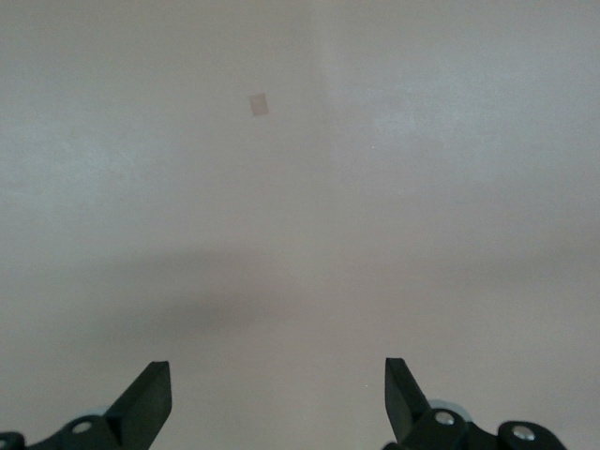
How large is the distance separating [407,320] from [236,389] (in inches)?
11.85

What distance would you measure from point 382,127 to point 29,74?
1.707ft

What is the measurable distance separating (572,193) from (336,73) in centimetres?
40.0

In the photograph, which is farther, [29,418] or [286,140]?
[29,418]

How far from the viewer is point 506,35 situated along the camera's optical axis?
514 millimetres

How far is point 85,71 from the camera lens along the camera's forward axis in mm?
525

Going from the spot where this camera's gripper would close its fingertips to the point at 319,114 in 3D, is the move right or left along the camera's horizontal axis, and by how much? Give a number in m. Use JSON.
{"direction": "right", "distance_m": 0.034}

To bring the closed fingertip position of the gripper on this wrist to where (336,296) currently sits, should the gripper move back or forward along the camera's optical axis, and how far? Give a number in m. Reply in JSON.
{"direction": "forward", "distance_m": 0.408}

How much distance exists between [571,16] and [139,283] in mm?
747

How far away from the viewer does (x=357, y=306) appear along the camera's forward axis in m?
0.574

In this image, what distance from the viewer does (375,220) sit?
0.554 m

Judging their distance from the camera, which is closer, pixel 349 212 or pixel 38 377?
pixel 349 212

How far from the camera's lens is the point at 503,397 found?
596mm

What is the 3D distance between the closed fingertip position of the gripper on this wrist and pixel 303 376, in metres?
0.465

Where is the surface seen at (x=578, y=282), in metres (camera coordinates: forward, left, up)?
(0.566, -0.434, -0.084)

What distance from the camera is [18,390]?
59.8cm

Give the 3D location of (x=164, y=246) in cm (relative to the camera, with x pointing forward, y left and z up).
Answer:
(56.2, 21.5, -2.6)

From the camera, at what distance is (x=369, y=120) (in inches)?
20.96

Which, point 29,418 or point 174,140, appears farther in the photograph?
point 29,418

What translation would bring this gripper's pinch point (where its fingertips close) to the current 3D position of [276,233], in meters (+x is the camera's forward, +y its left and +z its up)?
(0.394, 0.031, 0.055)

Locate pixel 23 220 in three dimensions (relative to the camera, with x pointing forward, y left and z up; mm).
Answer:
(557, 432, 13)

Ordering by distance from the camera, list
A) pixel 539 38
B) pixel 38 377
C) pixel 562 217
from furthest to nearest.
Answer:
pixel 38 377, pixel 562 217, pixel 539 38

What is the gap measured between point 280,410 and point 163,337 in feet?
0.748

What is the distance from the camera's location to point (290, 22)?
1.684 ft

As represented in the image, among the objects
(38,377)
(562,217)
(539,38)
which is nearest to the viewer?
(539,38)

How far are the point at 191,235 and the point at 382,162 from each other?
0.311 m

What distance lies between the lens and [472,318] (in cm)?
57.6
